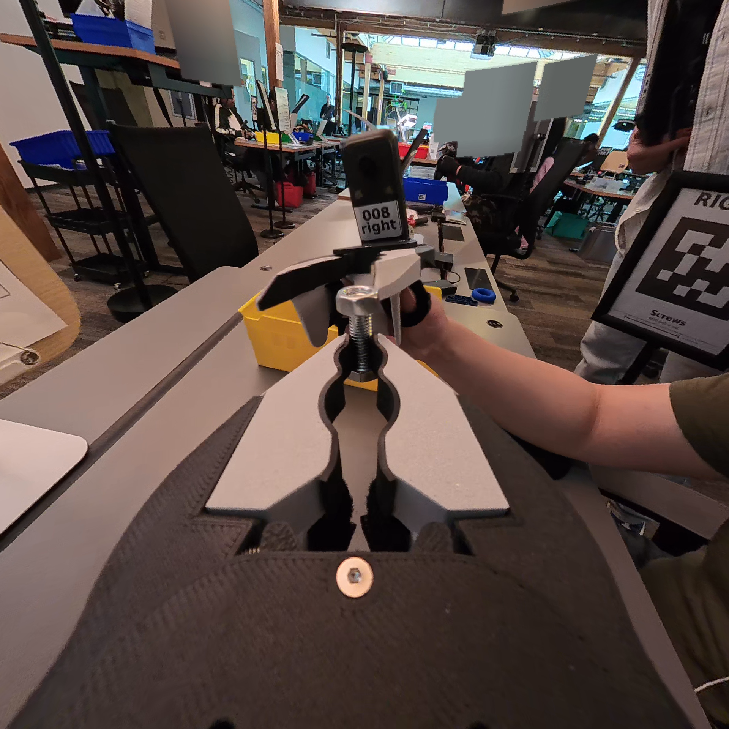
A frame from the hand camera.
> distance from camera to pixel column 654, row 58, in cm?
66 centimeters.
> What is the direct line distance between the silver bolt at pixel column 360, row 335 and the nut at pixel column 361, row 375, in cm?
2 centimeters.
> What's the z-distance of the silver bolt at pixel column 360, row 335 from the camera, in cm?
13 centimeters.
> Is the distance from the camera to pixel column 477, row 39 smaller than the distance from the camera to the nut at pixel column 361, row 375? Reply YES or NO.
NO.
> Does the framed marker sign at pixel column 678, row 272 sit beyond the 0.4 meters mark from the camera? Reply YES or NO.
YES.
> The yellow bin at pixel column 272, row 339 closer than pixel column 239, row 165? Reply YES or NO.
YES.
